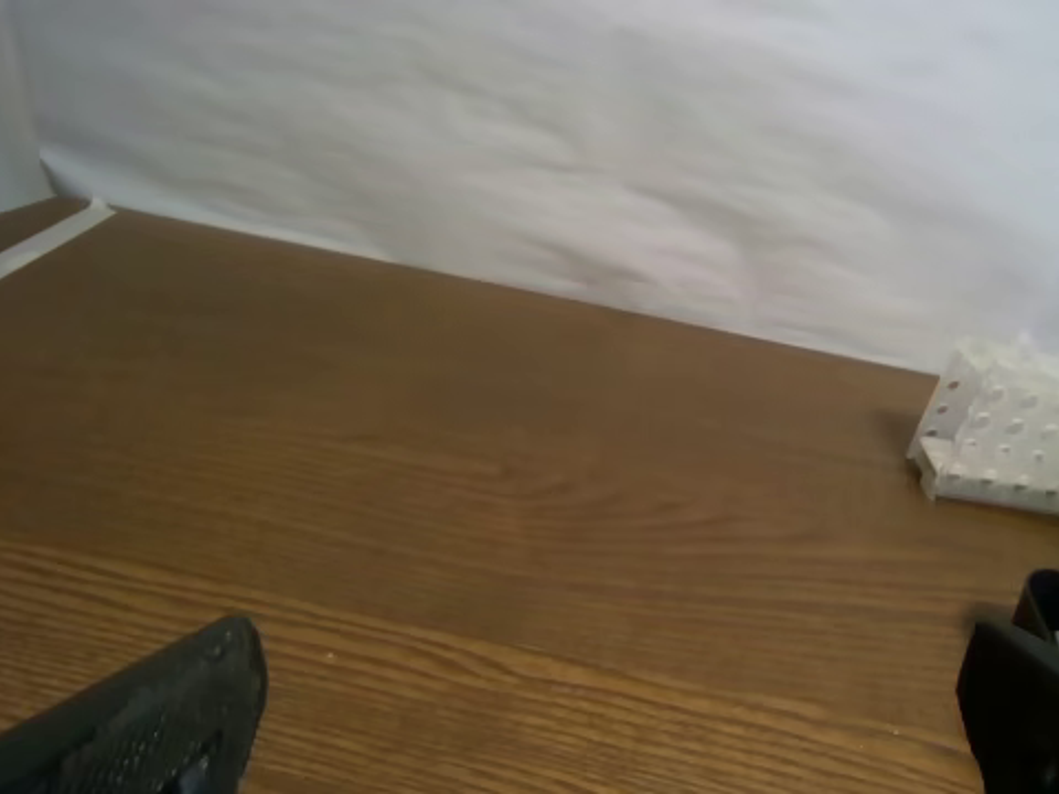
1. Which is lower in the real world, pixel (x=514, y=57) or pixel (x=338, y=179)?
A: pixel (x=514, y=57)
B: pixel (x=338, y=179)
B
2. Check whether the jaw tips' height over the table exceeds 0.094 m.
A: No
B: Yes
B
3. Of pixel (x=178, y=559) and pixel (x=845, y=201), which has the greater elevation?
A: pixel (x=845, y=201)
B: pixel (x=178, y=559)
A
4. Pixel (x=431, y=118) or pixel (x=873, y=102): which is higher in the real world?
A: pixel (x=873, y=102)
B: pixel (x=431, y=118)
A
